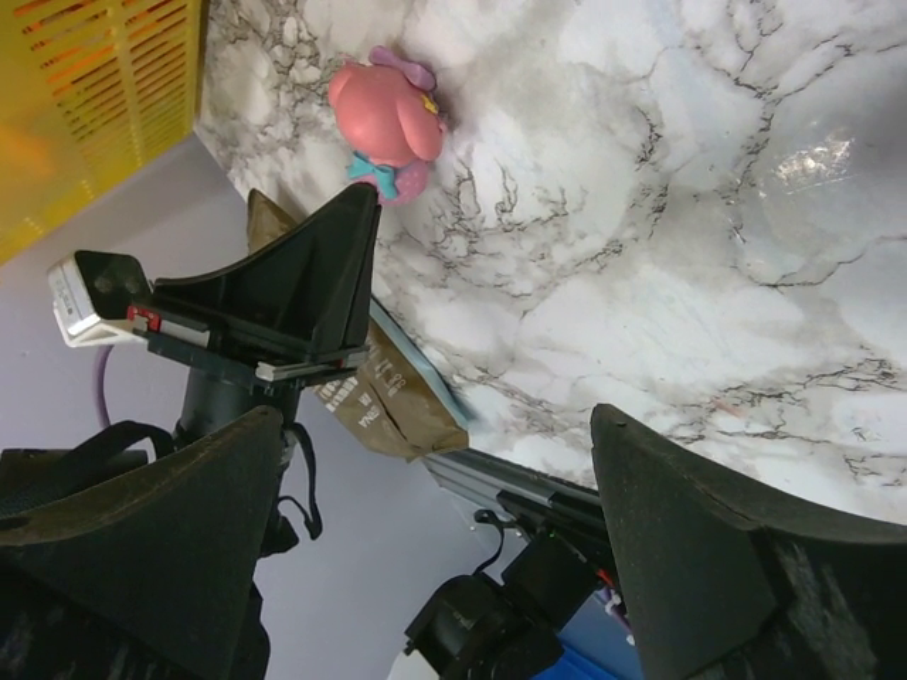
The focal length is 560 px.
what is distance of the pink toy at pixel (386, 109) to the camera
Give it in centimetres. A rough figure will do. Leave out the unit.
23
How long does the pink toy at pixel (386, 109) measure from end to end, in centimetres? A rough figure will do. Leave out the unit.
7
